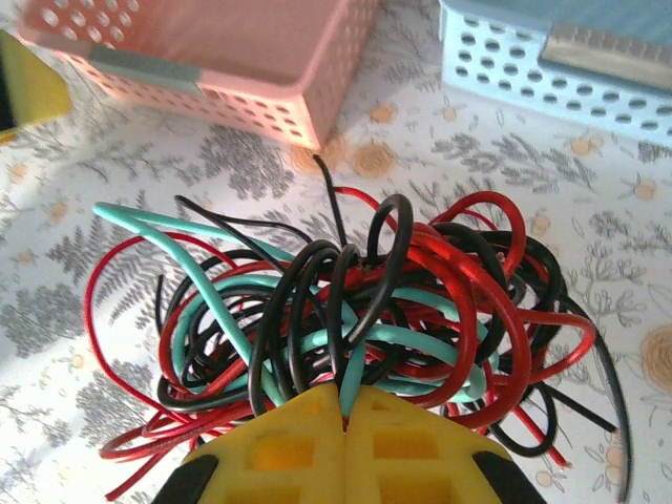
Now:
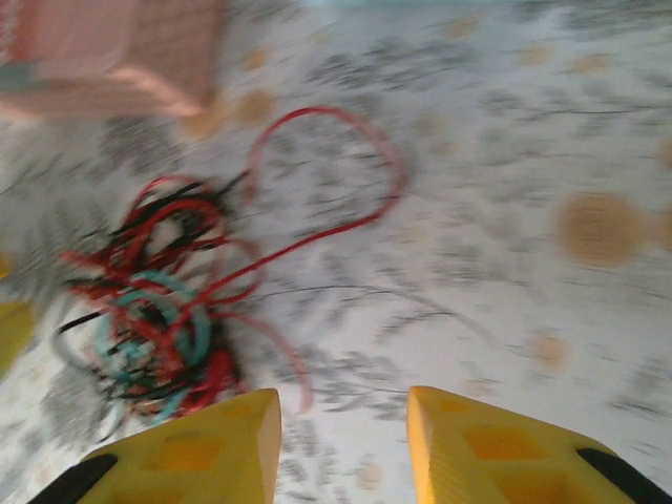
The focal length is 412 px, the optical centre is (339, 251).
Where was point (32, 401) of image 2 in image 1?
[66, 390]
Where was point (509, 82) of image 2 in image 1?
[619, 208]
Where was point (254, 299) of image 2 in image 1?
hidden
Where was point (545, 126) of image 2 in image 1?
[644, 256]
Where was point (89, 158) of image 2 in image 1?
[186, 156]
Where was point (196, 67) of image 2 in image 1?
[333, 108]
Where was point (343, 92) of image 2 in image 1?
[465, 172]
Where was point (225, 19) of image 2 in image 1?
[359, 66]
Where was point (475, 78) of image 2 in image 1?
[589, 195]
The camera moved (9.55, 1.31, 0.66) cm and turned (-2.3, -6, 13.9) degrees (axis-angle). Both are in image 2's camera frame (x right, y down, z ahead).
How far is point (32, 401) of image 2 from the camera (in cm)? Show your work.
Match in image 1: (66, 390)
Lens distortion: small
With the camera's turn undone = (66, 390) rotated by (2.3, 6, -13.9) degrees = (163, 417)
Parallax in x = 163 − 32 = 131 px
Pixels from centre = 163 − 339 = -176 px
Depth = (focal length × move right − pixels from centre × move ahead) ÷ parallax = (412 × 9.55 − (-176) × 0.66) ÷ 131 = (3934.6 − (-116.16)) ÷ 131 = 4050.76 ÷ 131 = 30.9 cm
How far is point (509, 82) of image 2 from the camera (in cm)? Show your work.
Match in image 1: (619, 208)
Lens distortion: small
With the camera's turn undone = (619, 208) rotated by (2.3, 6, -13.9) degrees = (667, 110)
Parallax in x = 667 − 509 = 158 px
Pixels from centre = 667 − 339 = 328 px
Depth = (focal length × move right − pixels from centre × move ahead) ÷ parallax = (412 × 9.55 − 328 × 0.66) ÷ 158 = (3934.6 − 216.48) ÷ 158 = 3718.12 ÷ 158 = 23.5 cm
